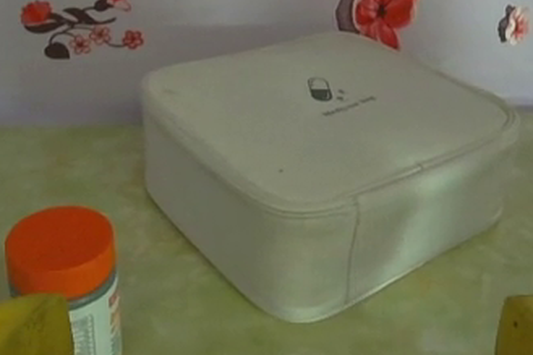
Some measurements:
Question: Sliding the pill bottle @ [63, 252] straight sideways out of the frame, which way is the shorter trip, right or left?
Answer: Left

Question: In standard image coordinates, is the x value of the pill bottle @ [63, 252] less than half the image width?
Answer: Yes

